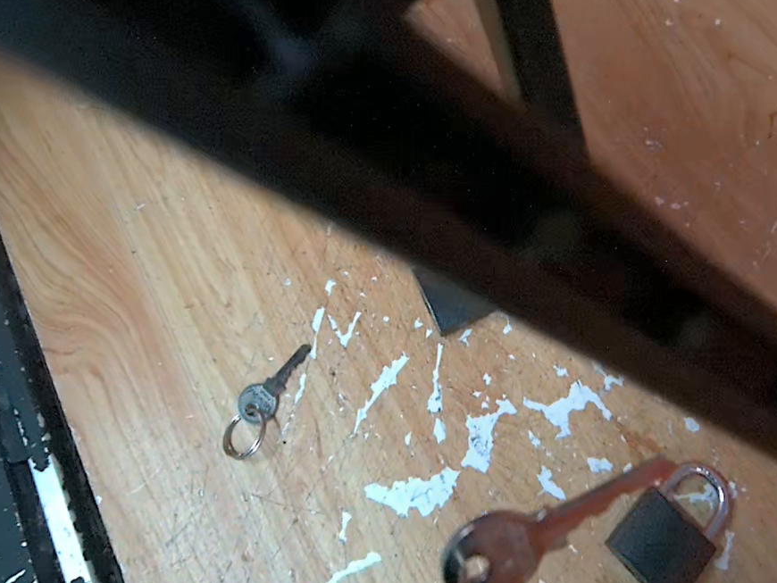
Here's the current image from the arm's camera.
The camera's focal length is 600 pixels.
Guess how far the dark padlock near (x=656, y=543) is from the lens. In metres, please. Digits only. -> 0.232
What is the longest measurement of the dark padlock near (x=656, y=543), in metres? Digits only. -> 0.056
